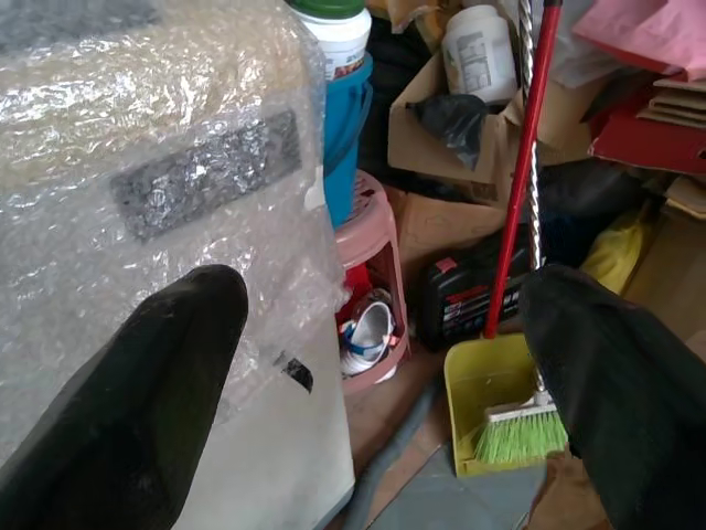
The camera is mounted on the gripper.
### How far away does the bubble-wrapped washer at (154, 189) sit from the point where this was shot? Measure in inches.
11.4 inches

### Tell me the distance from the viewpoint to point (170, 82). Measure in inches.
10.8 inches

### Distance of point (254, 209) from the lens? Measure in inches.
13.8 inches

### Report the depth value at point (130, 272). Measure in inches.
11.7 inches

